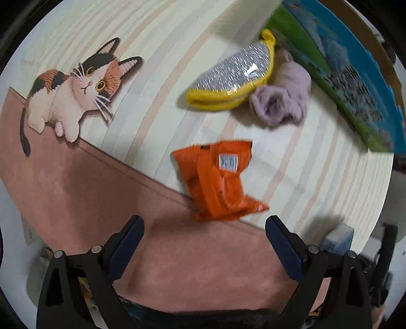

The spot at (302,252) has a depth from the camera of 6.1 cm.
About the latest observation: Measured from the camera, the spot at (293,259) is 6.2 cm away.
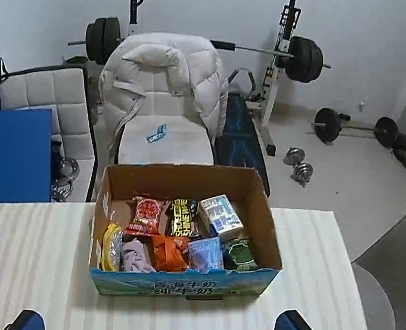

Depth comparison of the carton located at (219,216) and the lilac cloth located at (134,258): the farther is the carton.
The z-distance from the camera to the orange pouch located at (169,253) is 54.6 cm.
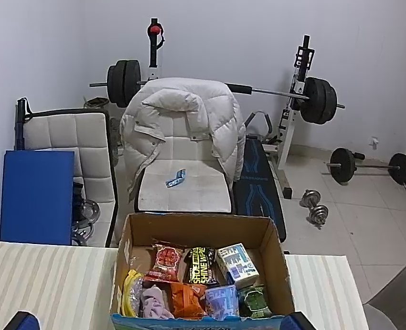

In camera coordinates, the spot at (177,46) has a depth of 216.9 cm.
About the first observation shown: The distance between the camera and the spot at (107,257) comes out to 5.9 cm.
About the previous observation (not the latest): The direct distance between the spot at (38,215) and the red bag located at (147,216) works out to 27.6 cm.
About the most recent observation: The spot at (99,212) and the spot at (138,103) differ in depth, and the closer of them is the spot at (99,212).
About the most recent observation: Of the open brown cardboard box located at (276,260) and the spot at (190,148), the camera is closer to the open brown cardboard box located at (276,260).
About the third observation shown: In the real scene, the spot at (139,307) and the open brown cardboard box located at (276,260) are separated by 30.9 cm, point to point.
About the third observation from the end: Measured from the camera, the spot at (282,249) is 7.7 cm away.
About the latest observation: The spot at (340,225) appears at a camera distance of 202.1 cm.
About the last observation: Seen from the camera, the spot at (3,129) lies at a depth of 98.5 cm.
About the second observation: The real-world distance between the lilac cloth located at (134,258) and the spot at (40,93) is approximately 91.1 cm.
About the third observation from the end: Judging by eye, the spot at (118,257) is 6.7 cm from the camera.
